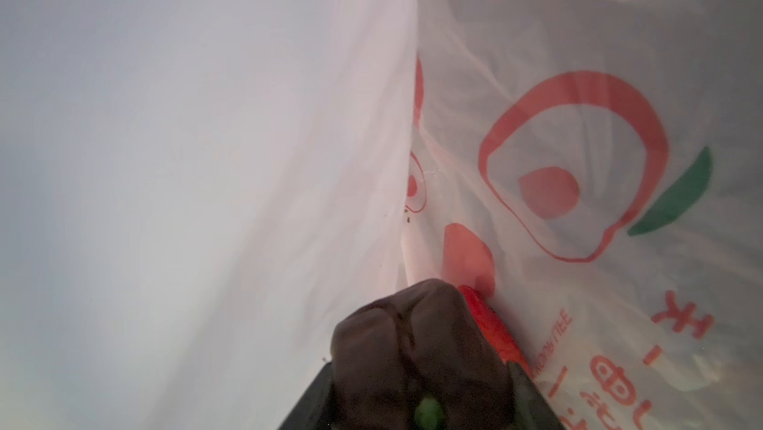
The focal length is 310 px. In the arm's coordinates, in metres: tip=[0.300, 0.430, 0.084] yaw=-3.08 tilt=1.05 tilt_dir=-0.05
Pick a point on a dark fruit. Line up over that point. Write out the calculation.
Dark fruit: at (405, 343)
Going straight down, the gripper lands at: (560, 309)
Error right in the picture ≈ 0.010 m, ignoring height (the point only appears left of the landing spot because of the viewpoint)
Error up in the picture ≈ 0.026 m, ignoring height (the point only appears below the landing spot because of the viewpoint)
Picture right, in the arm's axes = (cos(yaw), sin(yaw)) = (cos(-3.08), sin(-3.08)) = (-0.998, -0.062)
Picture up, in the arm's axes = (-sin(yaw), cos(yaw)) = (0.062, -0.998)
Move = error right * picture right + error up * picture up = 0.010 * (-0.998, -0.062) + 0.026 * (0.062, -0.998) = (-0.008, -0.027) m
Goal = tip + move = (0.300, 0.430) + (-0.008, -0.027) = (0.292, 0.403) m
Length of the move = sqrt((-0.008)^2 + (-0.027)^2) = 0.028 m
Lined up to begin with (within 0.02 m)? 0.028 >= 0.02, so no
